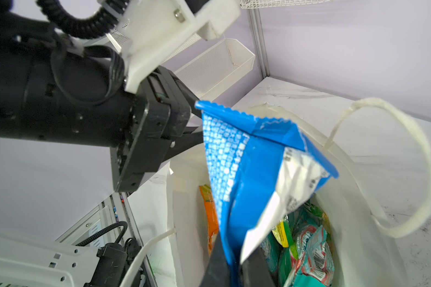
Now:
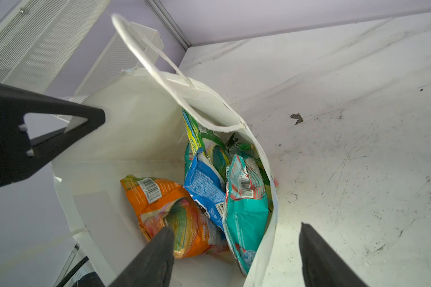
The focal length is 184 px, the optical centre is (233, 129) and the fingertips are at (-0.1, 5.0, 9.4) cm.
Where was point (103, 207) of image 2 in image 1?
[186, 210]
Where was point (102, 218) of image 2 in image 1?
[184, 222]
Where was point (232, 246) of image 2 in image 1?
out of view
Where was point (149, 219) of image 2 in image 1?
[214, 243]
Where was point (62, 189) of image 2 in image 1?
[169, 181]
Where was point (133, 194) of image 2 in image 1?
[211, 209]
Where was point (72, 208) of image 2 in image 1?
[170, 201]
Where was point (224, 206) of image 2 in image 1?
[291, 274]
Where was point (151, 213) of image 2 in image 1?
[217, 237]
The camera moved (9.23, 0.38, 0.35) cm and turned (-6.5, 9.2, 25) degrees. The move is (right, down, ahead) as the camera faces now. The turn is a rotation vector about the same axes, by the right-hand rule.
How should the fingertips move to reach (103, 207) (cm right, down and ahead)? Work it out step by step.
Match in image 1: (186, 210)
Lens distortion: small
With the camera's turn undone = (186, 210) rotated by (6.5, -9.2, -25) degrees = (192, 207)
Parallax in x = 192 − 103 = 89 px
Pixels from centre = 192 − 233 = -41 px
Depth = (focal length × move right − pixels from centre × move ahead) / parallax = (184 × 9.23 − (-41) × 0.35) / 89 = (1698.32 − (-14.35)) / 89 = 1712.67 / 89 = 19.2 cm
Right of the camera ≈ -13.7 cm
Down from the camera ≈ 7.7 cm
Offset = (right, down, depth) − fingertips = (-13.7, 7.7, 19.2) − (-0.1, 5.0, 9.4) = (-13.6, 2.7, 9.8) cm
Between the fingers? no
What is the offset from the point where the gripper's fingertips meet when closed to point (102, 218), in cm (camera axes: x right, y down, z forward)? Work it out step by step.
Match in image 1: (184, 222)
Lens distortion: small
With the camera's turn undone = (184, 222) rotated by (6.5, -9.2, -25) degrees = (195, 218)
Parallax in x = 195 − 102 = 93 px
Pixels from centre = 195 − 233 = -38 px
Depth = (focal length × move right − pixels from centre × move ahead) / parallax = (184 × 9.23 − (-38) × 0.35) / 93 = (1698.32 − (-13.3)) / 93 = 1711.62 / 93 = 18.4 cm
Right of the camera ≈ -13.2 cm
Down from the camera ≈ 8.4 cm
Offset = (right, down, depth) − fingertips = (-13.2, 8.4, 18.4) − (-0.1, 5.0, 9.4) = (-13.1, 3.4, 9.0) cm
Between the fingers? no
